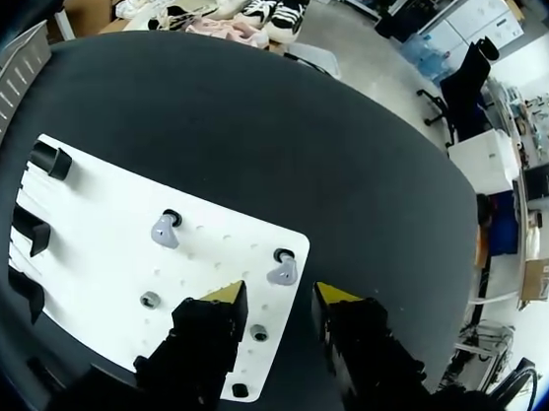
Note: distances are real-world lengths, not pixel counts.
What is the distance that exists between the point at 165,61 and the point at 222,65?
6.3cm

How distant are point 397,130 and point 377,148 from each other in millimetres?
57

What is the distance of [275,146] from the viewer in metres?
0.167

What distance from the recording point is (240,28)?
1.283 ft

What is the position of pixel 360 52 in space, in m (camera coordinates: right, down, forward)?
(0.760, -1.380, 1.382)

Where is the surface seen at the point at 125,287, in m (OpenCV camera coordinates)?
(-0.107, 0.059, 0.113)

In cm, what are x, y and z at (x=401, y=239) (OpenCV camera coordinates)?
(13.5, 3.7, 18.9)

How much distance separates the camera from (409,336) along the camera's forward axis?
17.8cm

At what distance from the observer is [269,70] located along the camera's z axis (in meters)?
0.180

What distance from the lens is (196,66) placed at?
0.527 feet

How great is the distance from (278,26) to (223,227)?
2.048 feet

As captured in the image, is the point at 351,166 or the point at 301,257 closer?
the point at 301,257

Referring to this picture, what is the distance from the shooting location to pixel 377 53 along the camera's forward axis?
57.60 inches

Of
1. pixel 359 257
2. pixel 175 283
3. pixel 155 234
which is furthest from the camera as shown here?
pixel 359 257

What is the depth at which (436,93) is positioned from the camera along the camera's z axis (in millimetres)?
1689

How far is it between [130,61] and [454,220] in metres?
0.475

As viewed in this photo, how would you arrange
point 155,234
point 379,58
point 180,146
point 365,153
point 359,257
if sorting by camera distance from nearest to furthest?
point 155,234
point 180,146
point 359,257
point 365,153
point 379,58

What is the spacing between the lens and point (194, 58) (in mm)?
161

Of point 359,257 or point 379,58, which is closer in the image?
point 359,257

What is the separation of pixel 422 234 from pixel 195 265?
0.239m

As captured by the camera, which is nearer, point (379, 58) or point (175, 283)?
point (175, 283)

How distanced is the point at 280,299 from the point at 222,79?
0.195 metres

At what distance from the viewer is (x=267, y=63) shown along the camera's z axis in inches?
7.13
